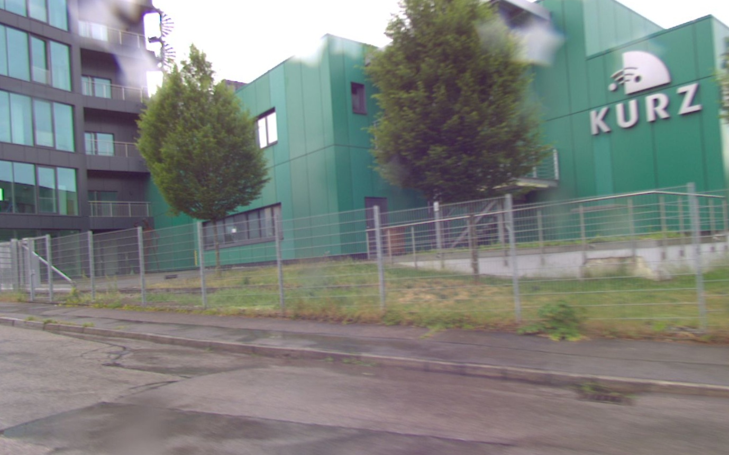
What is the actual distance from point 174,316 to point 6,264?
12.1m

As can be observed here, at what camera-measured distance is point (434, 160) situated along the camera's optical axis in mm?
11039

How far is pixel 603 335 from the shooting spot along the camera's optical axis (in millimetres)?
7724

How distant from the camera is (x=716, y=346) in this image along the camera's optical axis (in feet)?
22.9

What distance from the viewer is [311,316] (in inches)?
417

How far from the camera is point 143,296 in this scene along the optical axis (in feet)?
52.8

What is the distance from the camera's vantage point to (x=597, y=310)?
785cm

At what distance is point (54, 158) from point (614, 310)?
36.1 m

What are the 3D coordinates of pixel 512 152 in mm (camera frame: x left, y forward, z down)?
(-3282, 11775, -1606)

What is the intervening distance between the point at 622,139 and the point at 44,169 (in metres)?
33.6

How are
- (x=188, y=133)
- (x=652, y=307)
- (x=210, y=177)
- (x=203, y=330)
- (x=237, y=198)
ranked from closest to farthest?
(x=652, y=307), (x=203, y=330), (x=188, y=133), (x=237, y=198), (x=210, y=177)

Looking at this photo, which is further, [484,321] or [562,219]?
[562,219]

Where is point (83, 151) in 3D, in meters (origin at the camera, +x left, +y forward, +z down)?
(19.17, 36.19, -5.01)

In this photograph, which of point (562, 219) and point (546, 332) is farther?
point (562, 219)

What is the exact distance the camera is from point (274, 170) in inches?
889

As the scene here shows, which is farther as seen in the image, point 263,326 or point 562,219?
point 562,219

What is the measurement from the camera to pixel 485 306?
10027 mm

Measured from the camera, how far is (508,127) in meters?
11.2

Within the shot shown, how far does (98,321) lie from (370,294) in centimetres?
624

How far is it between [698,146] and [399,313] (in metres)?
10.4

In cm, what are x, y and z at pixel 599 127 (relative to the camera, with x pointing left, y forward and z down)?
(-730, 1648, -302)

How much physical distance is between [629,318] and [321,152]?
13.9 metres

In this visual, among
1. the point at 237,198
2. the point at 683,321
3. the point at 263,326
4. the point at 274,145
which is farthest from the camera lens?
the point at 274,145
